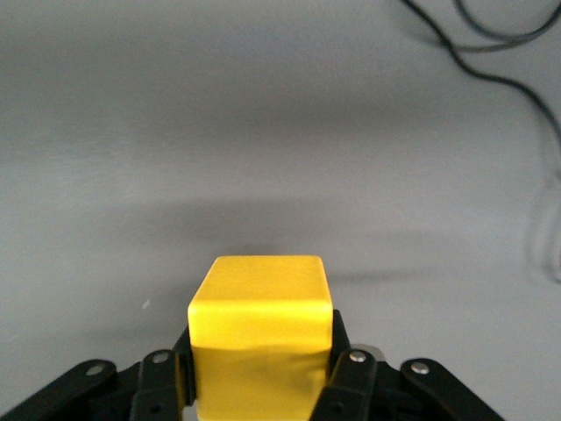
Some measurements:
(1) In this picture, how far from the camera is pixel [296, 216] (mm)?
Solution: 266 millimetres
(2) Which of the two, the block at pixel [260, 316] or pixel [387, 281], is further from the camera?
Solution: pixel [387, 281]
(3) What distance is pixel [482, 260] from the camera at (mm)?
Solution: 266 millimetres
